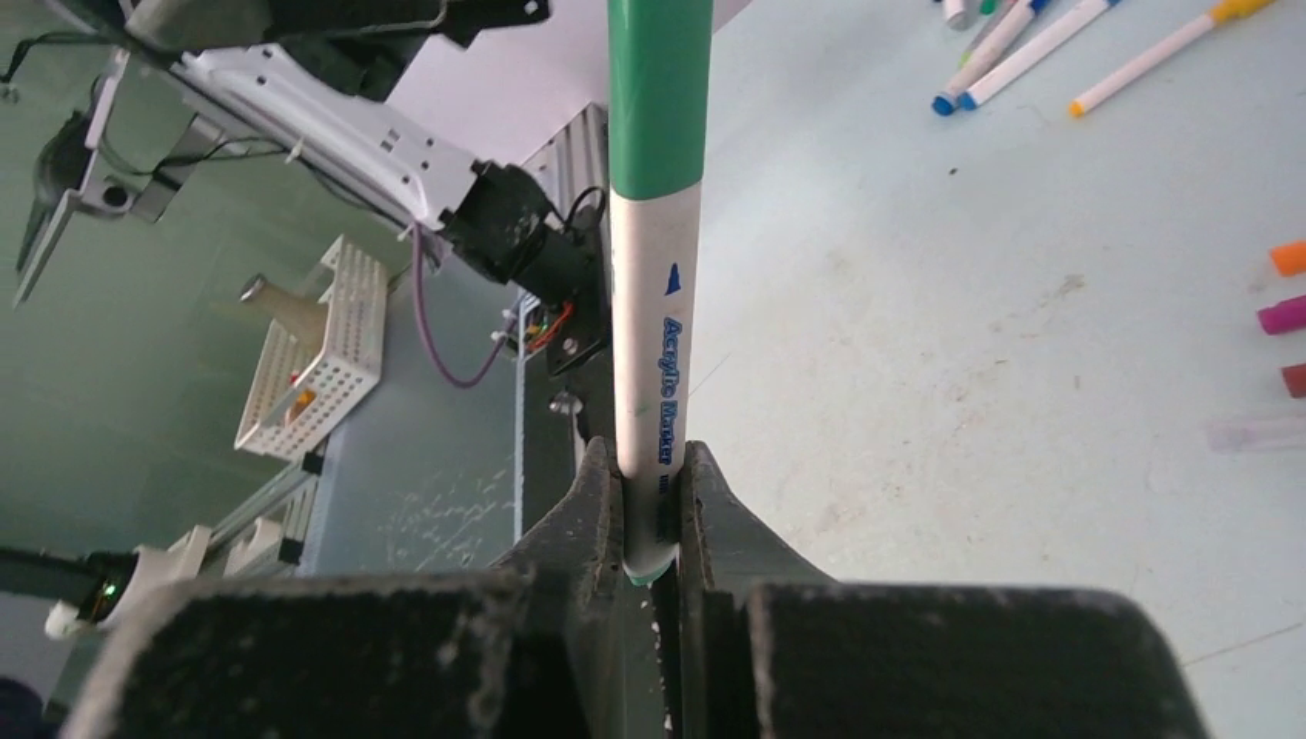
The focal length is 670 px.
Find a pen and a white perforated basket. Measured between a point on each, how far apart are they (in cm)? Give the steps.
Pen: pixel (1031, 60), depth ≈ 40.9 cm
White perforated basket: pixel (338, 373), depth ≈ 83.1 cm
Offset in the image plane ≈ 66.6 cm
Depth offset = 83.1 − 40.9 = 42.2 cm
Total distance = √(offset in the image plane² + depth offset²) = √(66.6² + 42.2²) = 78.8 cm
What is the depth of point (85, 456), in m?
1.507
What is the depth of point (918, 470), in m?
0.342
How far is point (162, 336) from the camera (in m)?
1.466
